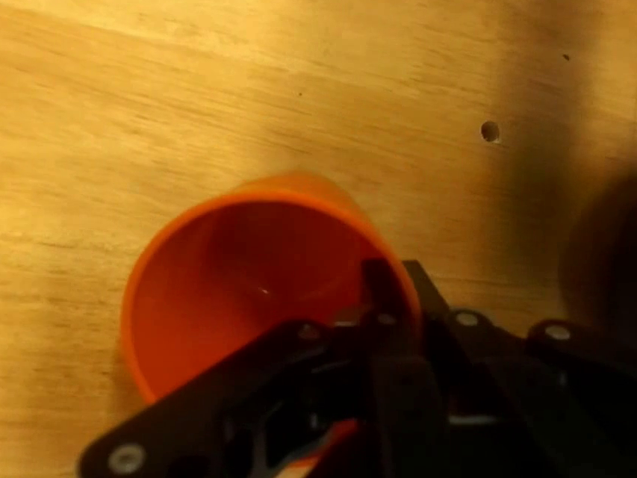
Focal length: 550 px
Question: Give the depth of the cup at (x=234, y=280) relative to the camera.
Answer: Depth: 20.9 centimetres.

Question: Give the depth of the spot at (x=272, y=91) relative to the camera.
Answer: Depth: 23.0 centimetres.

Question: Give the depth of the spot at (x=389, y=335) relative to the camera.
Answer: Depth: 12.2 centimetres.

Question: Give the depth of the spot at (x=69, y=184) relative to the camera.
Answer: Depth: 20.6 centimetres.

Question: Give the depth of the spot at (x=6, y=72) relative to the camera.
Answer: Depth: 20.3 centimetres.

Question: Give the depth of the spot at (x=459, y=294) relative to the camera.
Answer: Depth: 24.7 centimetres.

